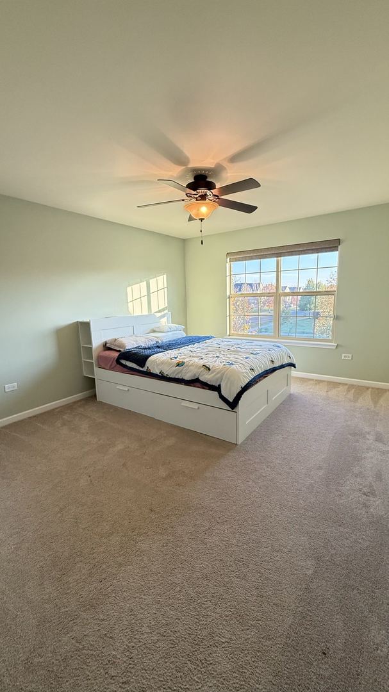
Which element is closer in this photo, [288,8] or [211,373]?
[288,8]

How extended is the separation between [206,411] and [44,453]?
157 centimetres

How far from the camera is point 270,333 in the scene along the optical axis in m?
5.11

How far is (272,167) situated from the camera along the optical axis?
102 inches

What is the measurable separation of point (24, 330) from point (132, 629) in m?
3.14

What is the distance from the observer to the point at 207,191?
257 cm

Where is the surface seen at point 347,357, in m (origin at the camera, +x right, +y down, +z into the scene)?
(2.33, 0.18, 4.33)

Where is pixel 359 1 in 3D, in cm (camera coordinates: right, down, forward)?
(68, -142, 117)

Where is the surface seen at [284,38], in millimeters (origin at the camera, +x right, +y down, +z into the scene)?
(417, -1431, 1318)

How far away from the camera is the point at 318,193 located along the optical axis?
131 inches

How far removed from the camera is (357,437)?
9.06 ft

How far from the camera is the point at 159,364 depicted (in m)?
3.16

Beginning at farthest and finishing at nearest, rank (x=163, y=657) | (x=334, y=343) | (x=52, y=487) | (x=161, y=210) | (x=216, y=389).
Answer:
1. (x=334, y=343)
2. (x=161, y=210)
3. (x=216, y=389)
4. (x=52, y=487)
5. (x=163, y=657)

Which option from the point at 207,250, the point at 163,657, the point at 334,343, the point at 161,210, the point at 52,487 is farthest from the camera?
the point at 207,250

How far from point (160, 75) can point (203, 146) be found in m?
0.71

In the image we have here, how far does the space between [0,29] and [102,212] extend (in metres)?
2.61

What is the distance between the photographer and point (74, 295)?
3900mm

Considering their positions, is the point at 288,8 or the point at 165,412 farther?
the point at 165,412

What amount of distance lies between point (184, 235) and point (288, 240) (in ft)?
6.34

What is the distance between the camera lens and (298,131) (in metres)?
2.04

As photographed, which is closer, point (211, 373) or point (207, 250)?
point (211, 373)

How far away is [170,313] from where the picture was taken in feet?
17.8

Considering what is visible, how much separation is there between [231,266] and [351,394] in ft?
9.77
